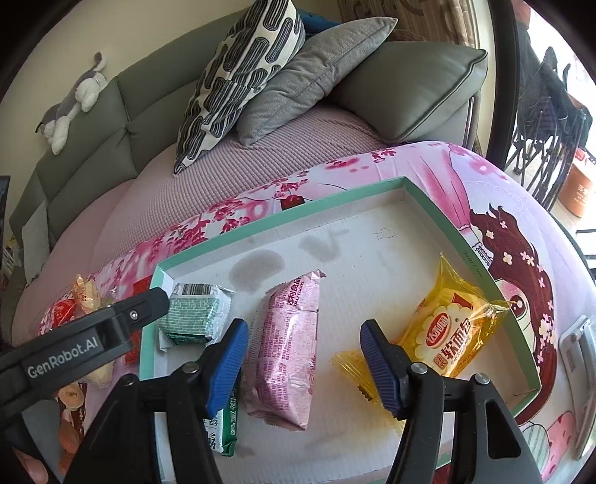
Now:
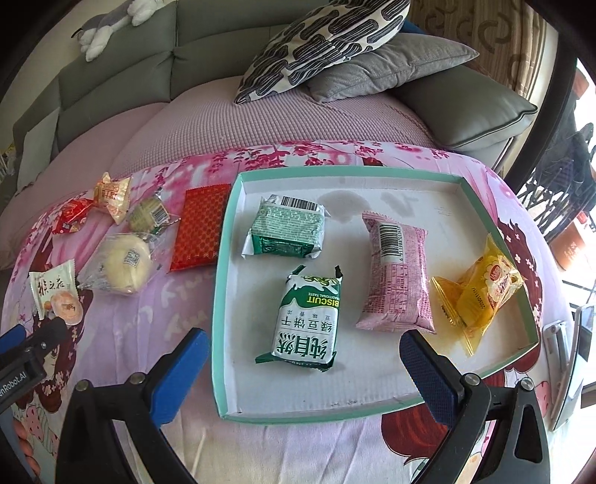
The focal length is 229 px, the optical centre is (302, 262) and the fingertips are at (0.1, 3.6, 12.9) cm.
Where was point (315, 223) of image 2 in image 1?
[207, 309]
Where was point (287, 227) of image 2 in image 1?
[184, 320]
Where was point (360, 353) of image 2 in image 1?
[265, 440]
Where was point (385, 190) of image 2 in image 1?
[306, 233]
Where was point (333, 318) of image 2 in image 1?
[217, 413]
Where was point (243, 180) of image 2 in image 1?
[163, 269]
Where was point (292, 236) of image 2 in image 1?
[187, 329]
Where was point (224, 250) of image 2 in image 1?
[146, 348]
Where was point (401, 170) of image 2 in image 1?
[322, 201]
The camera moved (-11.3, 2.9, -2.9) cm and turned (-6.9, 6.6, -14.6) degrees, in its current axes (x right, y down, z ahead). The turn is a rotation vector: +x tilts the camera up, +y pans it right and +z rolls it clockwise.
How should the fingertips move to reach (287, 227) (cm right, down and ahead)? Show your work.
Match in image 1: (184, 320)
Lens distortion: too large to triangulate
Depth by eye ≈ 19.1 cm
Right of the camera = (x − centre x) × depth / focal length = (287 − 302) × 19.1 / 229 = -1.3 cm
Down from the camera = (y − centre y) × depth / focal length = (227 − 262) × 19.1 / 229 = -2.9 cm
Offset = (right, down, depth) − fingertips = (-1.3, -2.9, 19.1) − (0.1, 3.6, 12.9) = (-1.4, -6.5, 6.2) cm
Between the fingers? no
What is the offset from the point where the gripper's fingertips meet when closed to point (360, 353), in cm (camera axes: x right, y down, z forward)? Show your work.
Match in image 1: (265, 440)
Lens distortion: too large to triangulate
Depth by eye ≈ 16.3 cm
Right of the camera ≈ 4.5 cm
Down from the camera ≈ 7.0 cm
Offset = (right, down, depth) − fingertips = (4.5, 7.0, 16.3) − (0.1, 3.6, 12.9) = (4.4, 3.4, 3.4) cm
Between the fingers? no
